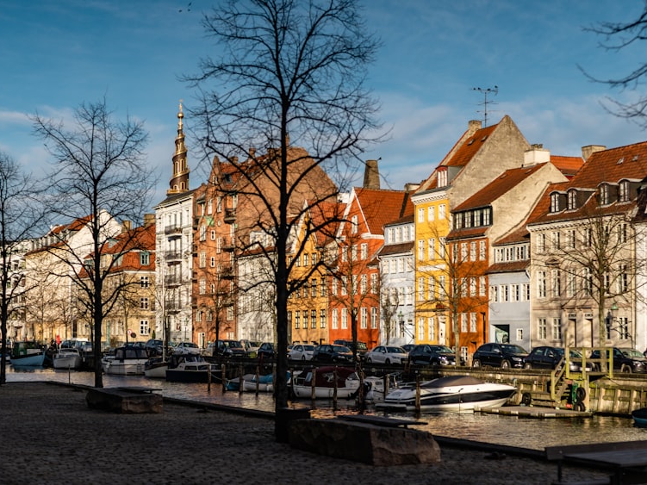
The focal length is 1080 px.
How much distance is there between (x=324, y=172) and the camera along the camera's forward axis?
25.8 meters

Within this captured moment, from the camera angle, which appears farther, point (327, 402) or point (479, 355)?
point (479, 355)

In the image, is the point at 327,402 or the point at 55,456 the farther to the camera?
the point at 327,402

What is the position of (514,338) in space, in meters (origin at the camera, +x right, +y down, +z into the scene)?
(13.85, 6.99, 78.40)

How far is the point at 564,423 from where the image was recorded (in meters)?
42.5

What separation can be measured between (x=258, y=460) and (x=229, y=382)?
1753 inches

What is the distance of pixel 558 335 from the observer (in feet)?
241

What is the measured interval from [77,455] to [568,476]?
9.47m

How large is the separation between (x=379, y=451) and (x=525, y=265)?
59075 millimetres

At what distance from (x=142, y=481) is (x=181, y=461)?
108 inches

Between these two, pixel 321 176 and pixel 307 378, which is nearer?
pixel 321 176

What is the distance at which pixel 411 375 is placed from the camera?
5938cm

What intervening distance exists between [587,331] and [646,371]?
15217 millimetres

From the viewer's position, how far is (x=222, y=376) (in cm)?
6139

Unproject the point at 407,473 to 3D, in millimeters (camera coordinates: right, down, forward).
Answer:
(1443, 3947, 18531)

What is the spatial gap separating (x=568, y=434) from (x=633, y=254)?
33.0 metres

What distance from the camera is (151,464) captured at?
779 inches

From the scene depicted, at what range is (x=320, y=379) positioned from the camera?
55756 millimetres

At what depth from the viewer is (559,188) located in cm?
7792

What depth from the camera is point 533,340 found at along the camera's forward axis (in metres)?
76.0

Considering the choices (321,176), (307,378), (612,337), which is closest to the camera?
(321,176)

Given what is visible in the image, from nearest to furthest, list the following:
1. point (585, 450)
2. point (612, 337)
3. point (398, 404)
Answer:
point (585, 450)
point (398, 404)
point (612, 337)

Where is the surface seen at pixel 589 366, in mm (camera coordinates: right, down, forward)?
(14154, 6596, 57518)
